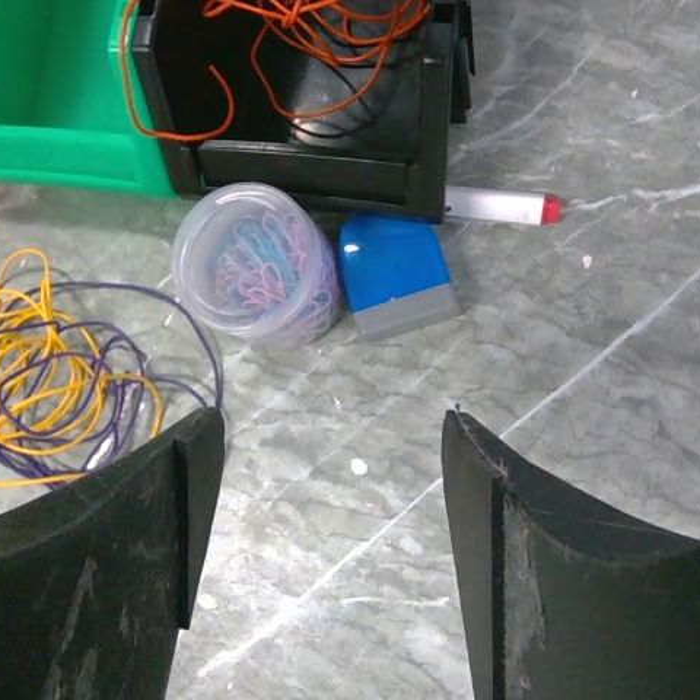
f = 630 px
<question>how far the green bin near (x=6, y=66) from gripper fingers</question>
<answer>28.5 centimeters</answer>
